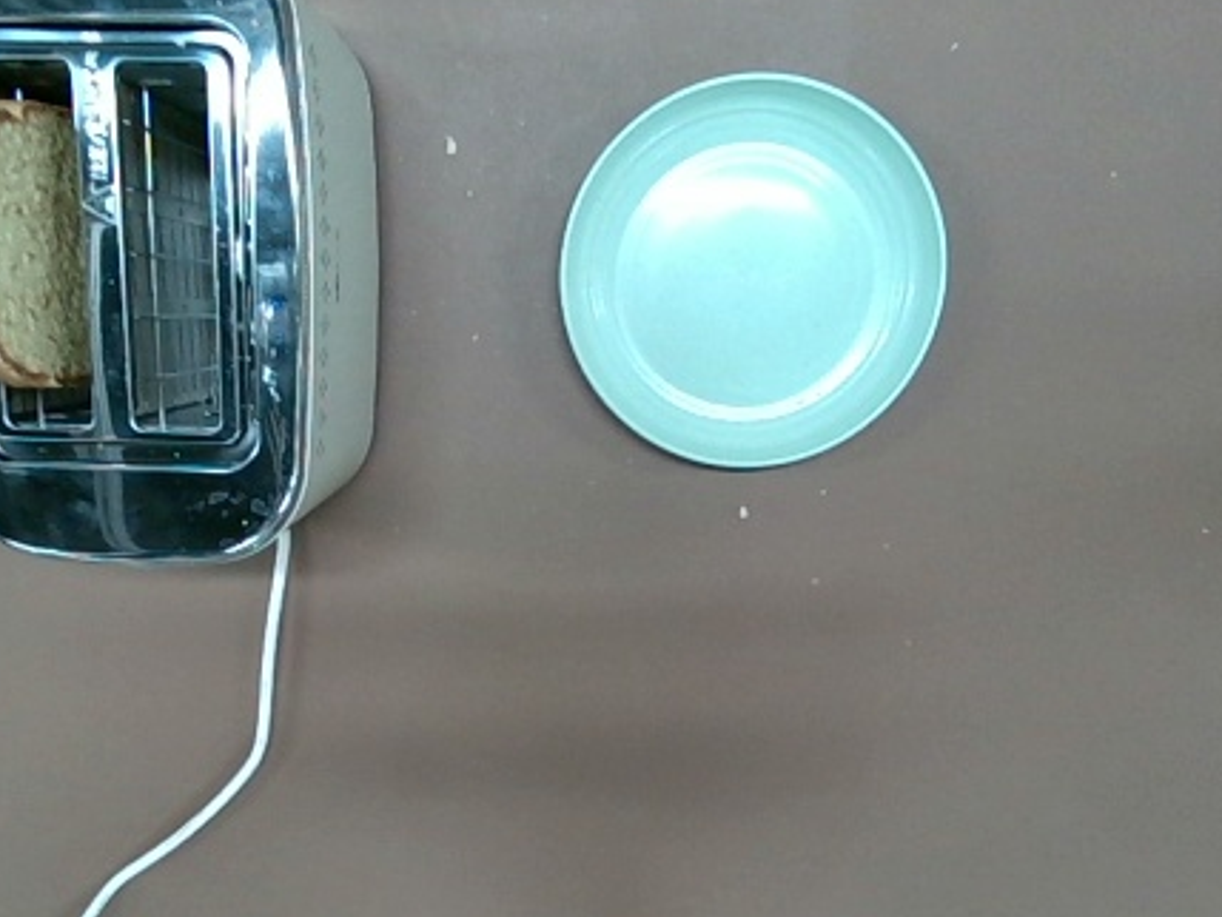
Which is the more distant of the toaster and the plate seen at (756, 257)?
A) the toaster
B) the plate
B

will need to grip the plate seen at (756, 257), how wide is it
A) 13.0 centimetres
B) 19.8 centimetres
B

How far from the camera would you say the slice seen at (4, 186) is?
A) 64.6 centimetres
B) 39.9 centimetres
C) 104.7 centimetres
B

